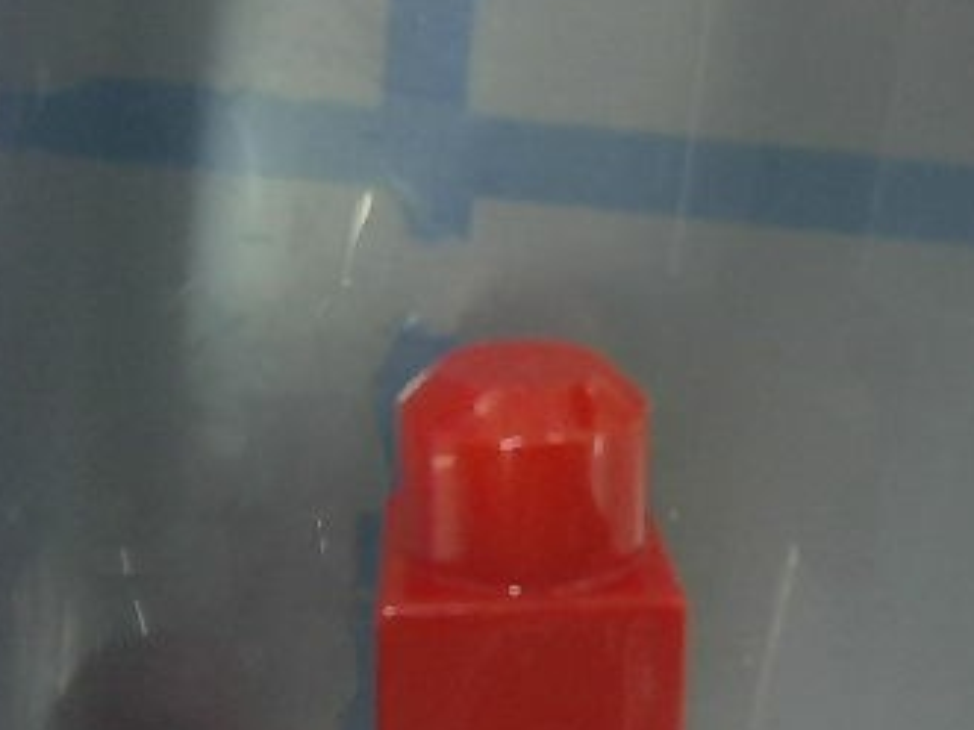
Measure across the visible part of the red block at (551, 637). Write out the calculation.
Real size ~ 3.0 cm
Endpoints: (375, 637), (687, 637)
Size in the image = 687 - 375 = 312 px
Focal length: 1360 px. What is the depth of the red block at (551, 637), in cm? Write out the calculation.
Distance = focal length * real size / size in the image = 1360 * 3.0 / 312 = 13.1 cm
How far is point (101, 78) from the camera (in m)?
0.154
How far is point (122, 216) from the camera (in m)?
0.158
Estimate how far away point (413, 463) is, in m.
0.139
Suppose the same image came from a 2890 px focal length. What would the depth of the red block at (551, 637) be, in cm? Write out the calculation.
Distance = focal length * real size / size in the image = 2890 * 3.0 / 312 = 27.8 cm
